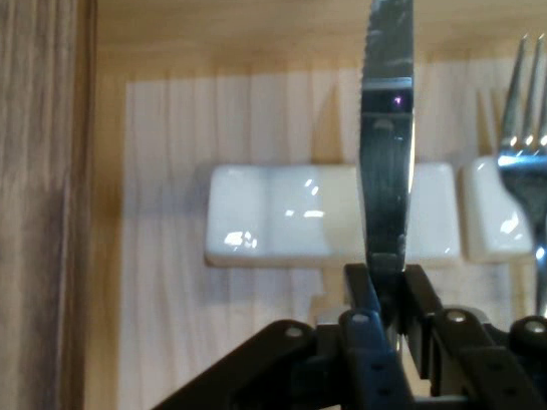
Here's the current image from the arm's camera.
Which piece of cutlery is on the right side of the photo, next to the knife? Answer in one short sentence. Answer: A fork is to the right of the knife.
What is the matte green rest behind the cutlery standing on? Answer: The rest is glossy white, on pale wood.
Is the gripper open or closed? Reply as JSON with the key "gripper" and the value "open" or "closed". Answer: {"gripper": "closed"}
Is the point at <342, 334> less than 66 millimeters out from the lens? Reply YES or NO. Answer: NO
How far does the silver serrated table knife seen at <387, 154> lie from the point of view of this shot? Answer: 158 millimeters
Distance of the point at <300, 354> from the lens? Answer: 131 millimeters
